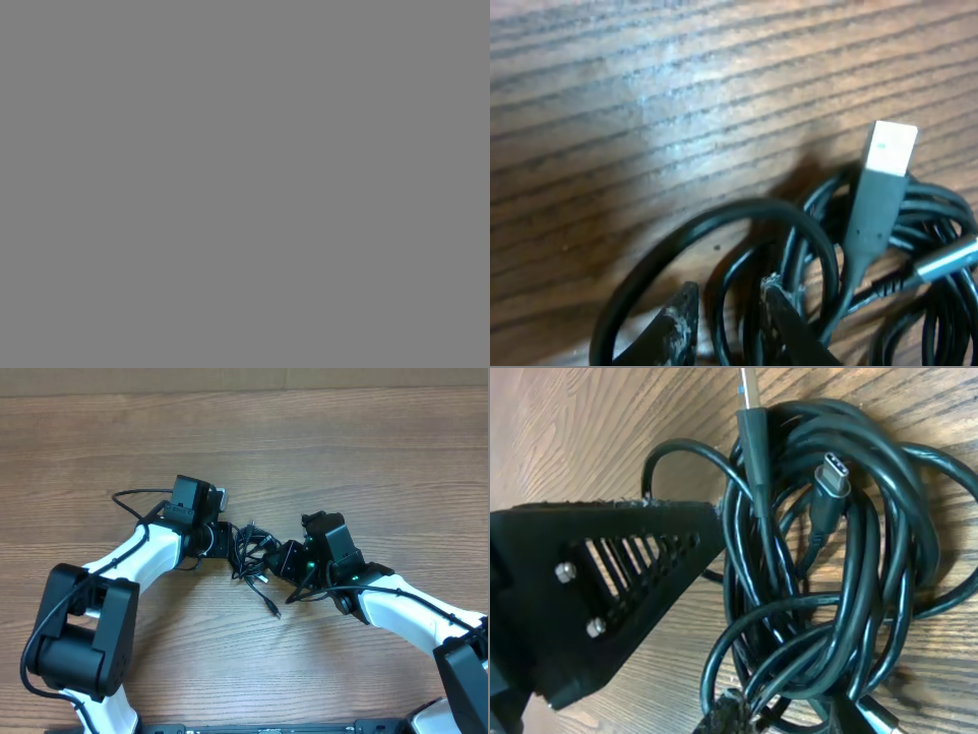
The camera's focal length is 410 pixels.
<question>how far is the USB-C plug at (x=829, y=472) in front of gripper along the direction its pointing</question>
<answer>4.7 cm</answer>
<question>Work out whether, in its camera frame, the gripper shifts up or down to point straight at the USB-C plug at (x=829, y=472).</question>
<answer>up</answer>
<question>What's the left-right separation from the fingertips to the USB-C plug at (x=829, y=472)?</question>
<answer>right: 1.0 cm</answer>
